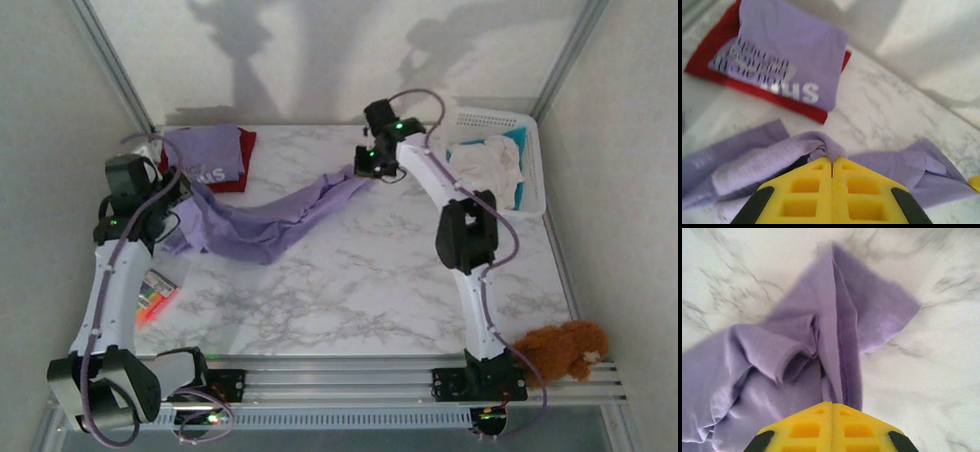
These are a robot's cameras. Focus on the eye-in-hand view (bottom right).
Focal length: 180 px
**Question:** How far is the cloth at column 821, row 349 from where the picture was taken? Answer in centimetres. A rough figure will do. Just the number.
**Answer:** 16

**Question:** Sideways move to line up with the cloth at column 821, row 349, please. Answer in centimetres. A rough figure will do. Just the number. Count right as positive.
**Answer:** -1

